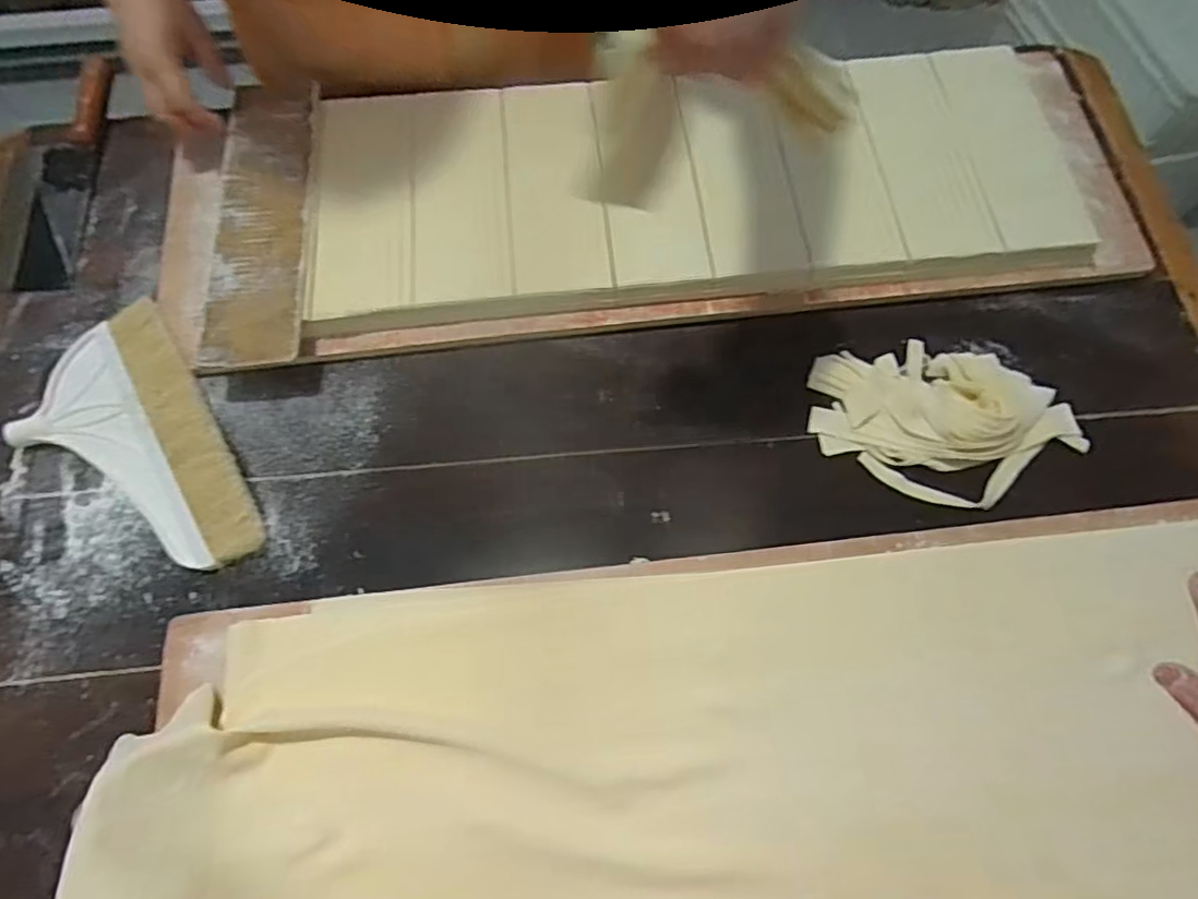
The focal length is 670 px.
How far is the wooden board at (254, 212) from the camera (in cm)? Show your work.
Edges: (281, 97), (246, 368)
Actual size ≈ 26.7 cm
Apparent size = √((281 - 246)² + (368 - 97)²) = 273 px
Distance from the camera = focal length · actual size / apparent size = 670 · 26.7 / 273 = 65.5 cm
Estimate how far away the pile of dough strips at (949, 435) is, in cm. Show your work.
Edges: (807, 386), (1088, 441)
Actual size ≈ 26.4 cm
Apparent size = √((1088 - 807)² + (441 - 386)²) = 286 px
Distance from the camera = focal length · actual size / apparent size = 670 · 26.4 / 286 = 61.8 cm
